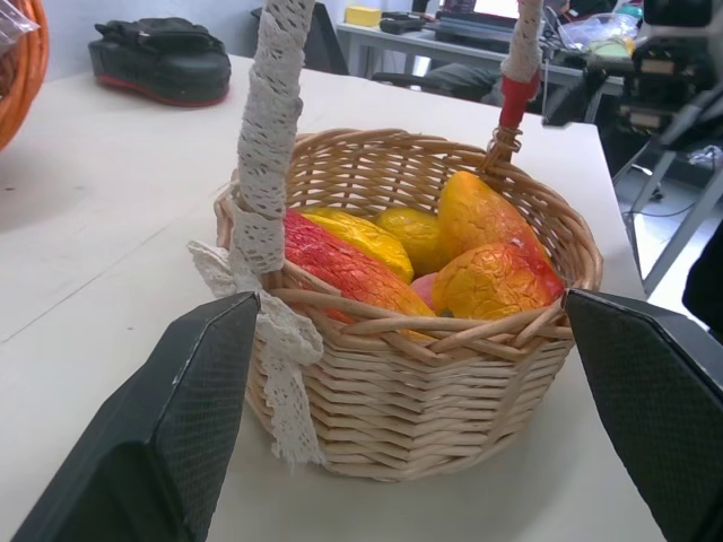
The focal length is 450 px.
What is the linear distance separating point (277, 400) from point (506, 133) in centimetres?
19.6

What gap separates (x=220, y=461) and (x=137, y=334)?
222 millimetres

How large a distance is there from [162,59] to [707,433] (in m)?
0.70

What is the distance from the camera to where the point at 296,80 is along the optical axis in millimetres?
107

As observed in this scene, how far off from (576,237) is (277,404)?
158mm

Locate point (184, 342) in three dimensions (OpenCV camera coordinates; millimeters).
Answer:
(-27, 11, 69)

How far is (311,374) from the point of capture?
5.73 inches

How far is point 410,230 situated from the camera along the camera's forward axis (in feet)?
0.93

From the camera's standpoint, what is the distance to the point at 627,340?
7.7cm

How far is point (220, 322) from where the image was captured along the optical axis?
0.08m

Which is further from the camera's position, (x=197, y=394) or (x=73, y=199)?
(x=73, y=199)

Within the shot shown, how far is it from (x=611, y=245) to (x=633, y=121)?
0.608 feet

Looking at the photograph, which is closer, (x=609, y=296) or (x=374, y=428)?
(x=609, y=296)

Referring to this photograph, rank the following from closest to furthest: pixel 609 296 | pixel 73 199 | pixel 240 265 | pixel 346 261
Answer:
pixel 609 296
pixel 240 265
pixel 346 261
pixel 73 199

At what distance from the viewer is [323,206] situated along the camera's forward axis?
0.29 metres

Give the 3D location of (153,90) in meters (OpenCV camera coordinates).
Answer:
(-0.292, -0.255, 0.618)

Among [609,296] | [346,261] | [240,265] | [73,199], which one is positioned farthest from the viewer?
[73,199]

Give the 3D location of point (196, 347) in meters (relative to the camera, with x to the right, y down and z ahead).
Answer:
(-0.025, 0.011, 0.068)

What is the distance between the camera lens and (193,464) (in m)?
0.06

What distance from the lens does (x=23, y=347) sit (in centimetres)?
24.8

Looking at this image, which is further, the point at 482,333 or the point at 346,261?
the point at 346,261

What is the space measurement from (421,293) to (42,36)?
1.189 feet

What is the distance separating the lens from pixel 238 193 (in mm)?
122
